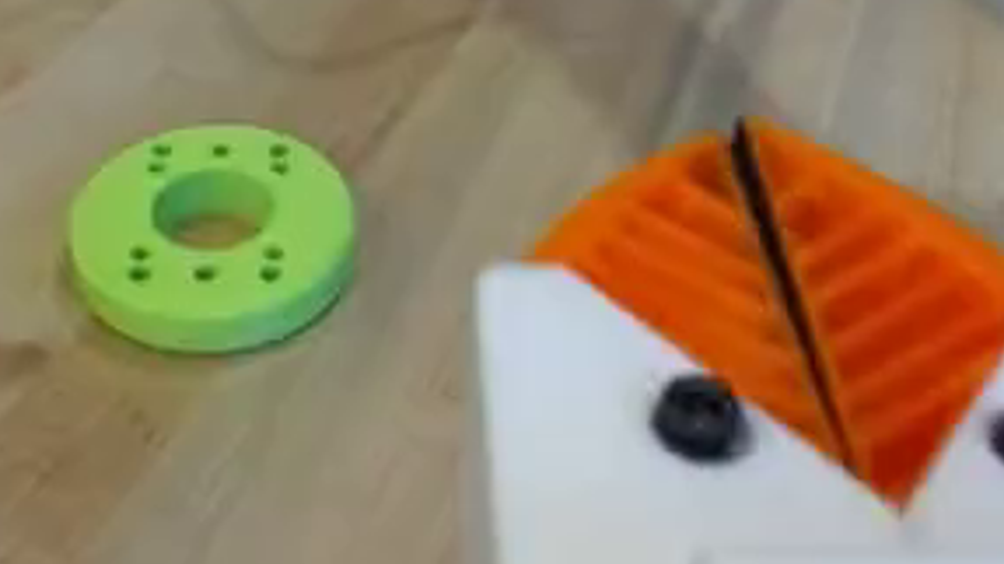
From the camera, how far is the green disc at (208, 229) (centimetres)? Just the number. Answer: 41.3
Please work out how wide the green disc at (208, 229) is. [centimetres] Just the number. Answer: 8.7
